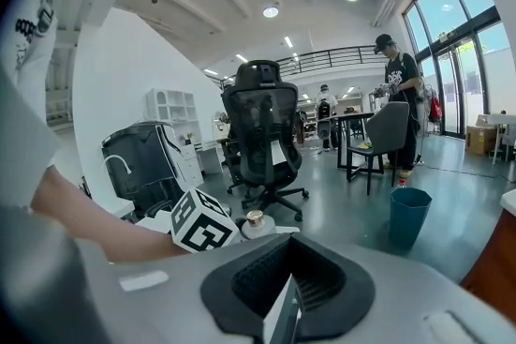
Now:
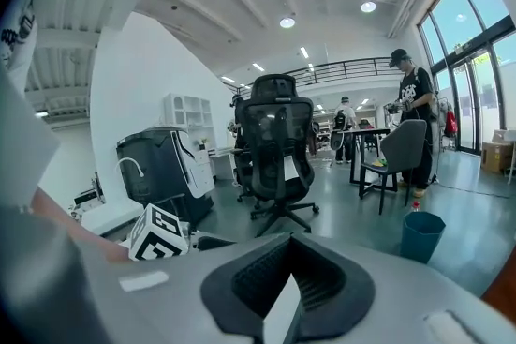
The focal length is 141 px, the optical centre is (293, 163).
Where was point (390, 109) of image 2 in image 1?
[376, 93]
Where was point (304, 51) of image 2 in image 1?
[288, 40]
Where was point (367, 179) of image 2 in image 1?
[354, 163]
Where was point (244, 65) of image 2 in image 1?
[227, 56]
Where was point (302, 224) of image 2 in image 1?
[293, 208]
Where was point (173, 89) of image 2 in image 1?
[156, 84]
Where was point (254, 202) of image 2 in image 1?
[244, 192]
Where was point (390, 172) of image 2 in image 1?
[376, 153]
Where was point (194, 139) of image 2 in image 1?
[179, 134]
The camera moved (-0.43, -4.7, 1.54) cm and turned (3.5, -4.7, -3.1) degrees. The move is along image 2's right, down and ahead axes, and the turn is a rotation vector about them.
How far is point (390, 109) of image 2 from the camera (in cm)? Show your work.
Match in image 1: (376, 93)
Lens distortion: too large to triangulate
Depth by eye ≈ 136.0 cm
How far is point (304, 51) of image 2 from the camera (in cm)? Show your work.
Match in image 1: (288, 40)
Lens distortion: too large to triangulate
Depth by eye ≈ 458.2 cm
